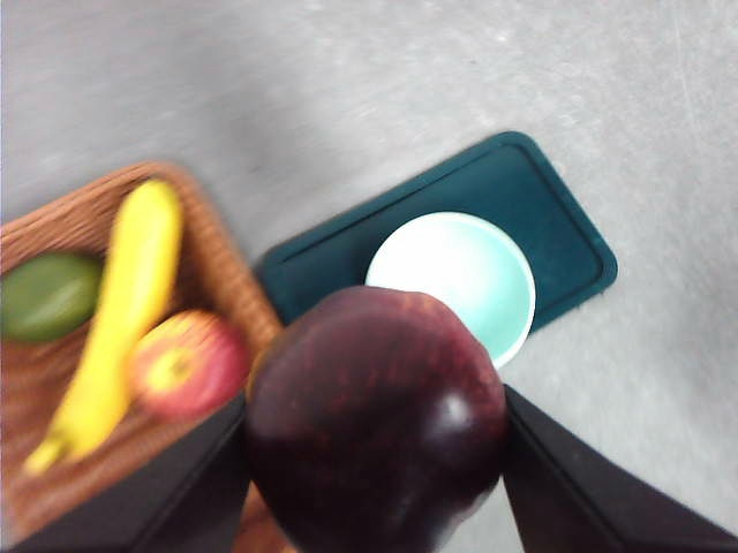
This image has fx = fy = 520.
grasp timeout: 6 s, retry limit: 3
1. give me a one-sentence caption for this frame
A gripper holds a dark reddish-purple fruit near a bowl on a dark teal tray, with a basket of fruit to the left.
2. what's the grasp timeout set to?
6 s
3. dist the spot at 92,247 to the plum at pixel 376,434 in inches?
14.5 in
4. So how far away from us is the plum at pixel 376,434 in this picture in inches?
3.6 in
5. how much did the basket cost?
Can't tell from the photo
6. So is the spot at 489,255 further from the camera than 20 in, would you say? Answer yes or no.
no
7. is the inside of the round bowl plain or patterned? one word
Plain
